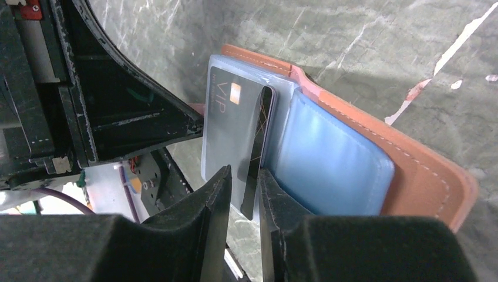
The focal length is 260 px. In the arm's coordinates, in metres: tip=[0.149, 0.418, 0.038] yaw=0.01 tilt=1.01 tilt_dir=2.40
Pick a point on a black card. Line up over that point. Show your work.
Black card: pixel (261, 135)
Going straight down, the gripper lands at: (246, 171)
Error right in the picture: about 0.012 m
Error up in the picture: about 0.024 m
Picture right, in the arm's axes = (cos(yaw), sin(yaw)) = (cos(0.01), sin(0.01)) = (1.000, 0.010)
Picture up, in the arm's axes = (-sin(yaw), cos(yaw)) = (-0.010, 1.000)
Move = error right * picture right + error up * picture up = 0.012 * (1.000, 0.010) + 0.024 * (-0.010, 1.000) = (0.012, 0.024) m
New position = tip + move = (0.149, 0.418) + (0.012, 0.024) = (0.161, 0.442) m
Distance to move = sqrt(0.012^2 + 0.024^2) = 0.027 m
Lined up to begin with (within 0.02 m)? 0.027 >= 0.02, so no
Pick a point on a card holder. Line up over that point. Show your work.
Card holder: pixel (423, 176)
Going straight down, the gripper lands at: (246, 171)
Error right in the picture: about 0.085 m
Error up in the picture: about 0.020 m
Picture right, in the arm's axes = (cos(yaw), sin(yaw)) = (cos(0.01), sin(0.01)) = (1.000, 0.010)
Picture up, in the arm's axes = (-sin(yaw), cos(yaw)) = (-0.010, 1.000)
Move = error right * picture right + error up * picture up = 0.085 * (1.000, 0.010) + 0.020 * (-0.010, 1.000) = (0.085, 0.021) m
New position = tip + move = (0.149, 0.418) + (0.085, 0.021) = (0.234, 0.439) m
Distance to move = sqrt(0.085^2 + 0.021^2) = 0.088 m
Lined up to begin with (within 0.02 m)? 0.088 >= 0.02, so no
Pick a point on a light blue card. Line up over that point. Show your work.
Light blue card: pixel (329, 158)
Going straight down, the gripper lands at: (246, 171)
Error right in the picture: about 0.052 m
Error up in the picture: about 0.020 m
Picture right, in the arm's axes = (cos(yaw), sin(yaw)) = (cos(0.01), sin(0.01)) = (1.000, 0.010)
Picture up, in the arm's axes = (-sin(yaw), cos(yaw)) = (-0.010, 1.000)
Move = error right * picture right + error up * picture up = 0.052 * (1.000, 0.010) + 0.020 * (-0.010, 1.000) = (0.052, 0.021) m
New position = tip + move = (0.149, 0.418) + (0.052, 0.021) = (0.201, 0.439) m
Distance to move = sqrt(0.052^2 + 0.021^2) = 0.056 m
Lined up to begin with (within 0.02 m)? 0.056 >= 0.02, so no
